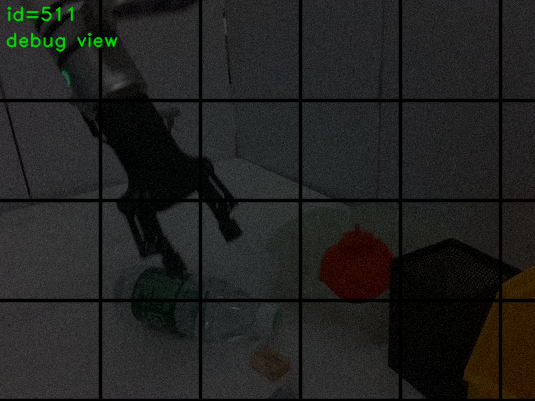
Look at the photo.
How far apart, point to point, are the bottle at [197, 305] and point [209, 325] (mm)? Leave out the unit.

24

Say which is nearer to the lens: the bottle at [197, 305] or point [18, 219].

bottle at [197, 305]

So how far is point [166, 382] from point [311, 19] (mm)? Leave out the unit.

562

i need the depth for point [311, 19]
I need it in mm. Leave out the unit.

772

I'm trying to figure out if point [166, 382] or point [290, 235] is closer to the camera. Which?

point [166, 382]

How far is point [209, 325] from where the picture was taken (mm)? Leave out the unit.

492

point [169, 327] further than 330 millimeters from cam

Yes

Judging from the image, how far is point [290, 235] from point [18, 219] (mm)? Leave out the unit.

481

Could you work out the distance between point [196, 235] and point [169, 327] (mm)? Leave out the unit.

249

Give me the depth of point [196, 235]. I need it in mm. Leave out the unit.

737

